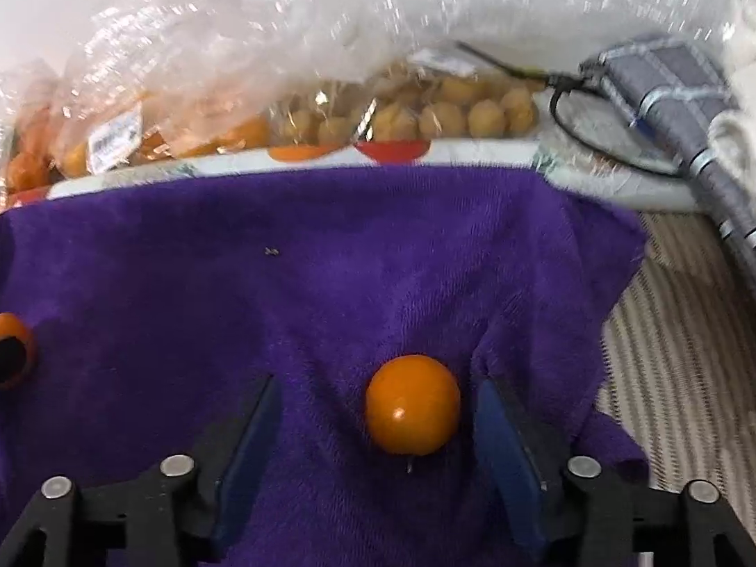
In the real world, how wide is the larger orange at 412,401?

3.0 cm

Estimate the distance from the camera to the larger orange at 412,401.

12.6 cm

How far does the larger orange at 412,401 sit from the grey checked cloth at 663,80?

20.1 cm

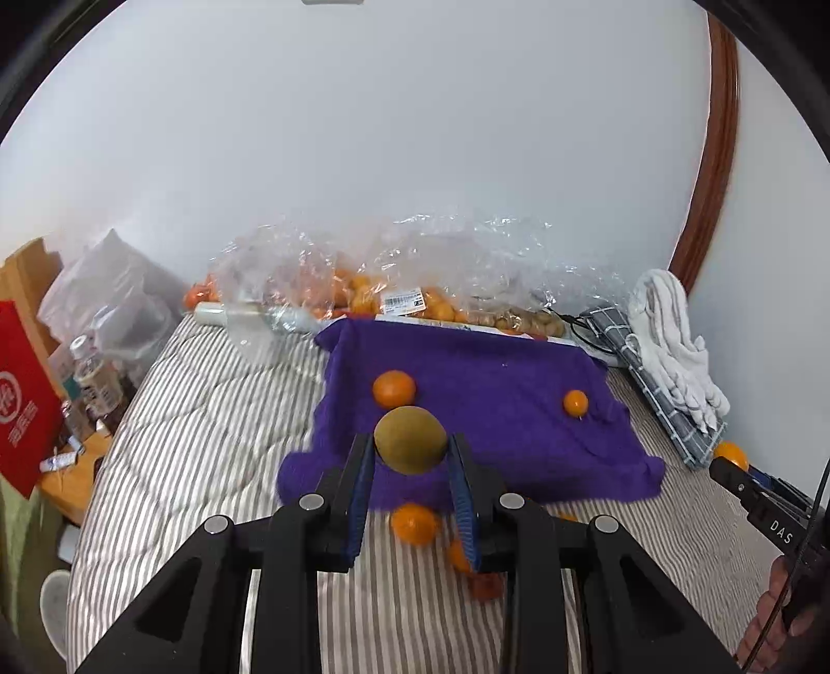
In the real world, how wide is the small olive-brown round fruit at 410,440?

2.5 cm

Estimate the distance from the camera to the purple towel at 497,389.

36.5 cm

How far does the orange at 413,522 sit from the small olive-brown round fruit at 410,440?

13.0 cm

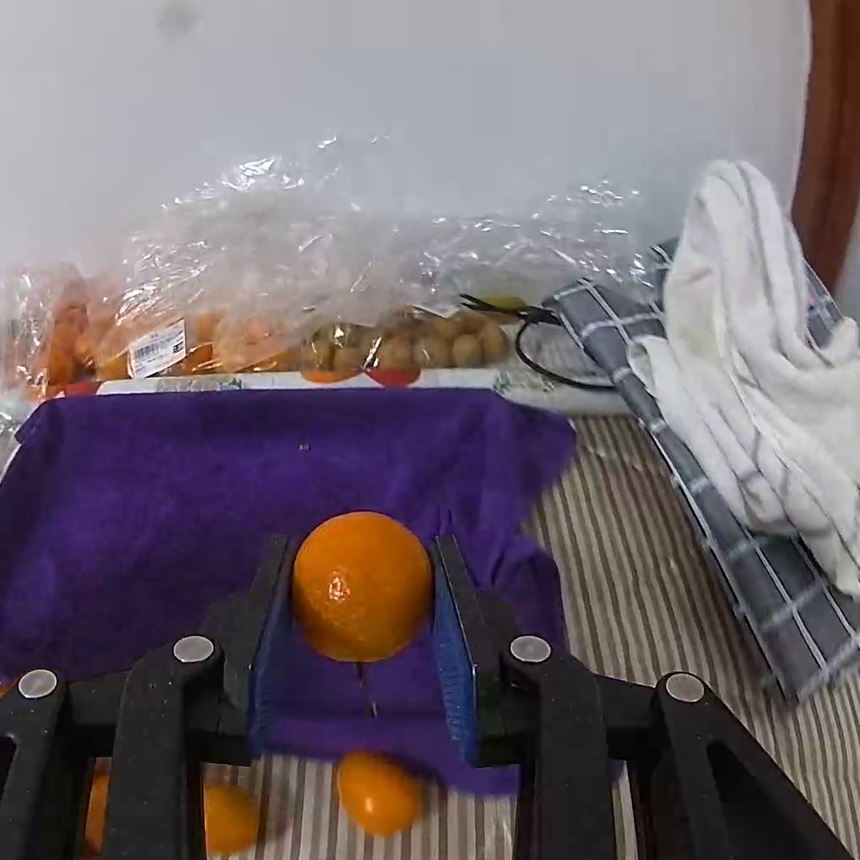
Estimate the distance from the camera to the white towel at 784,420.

20.9 cm

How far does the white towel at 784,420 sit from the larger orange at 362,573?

25.2 cm

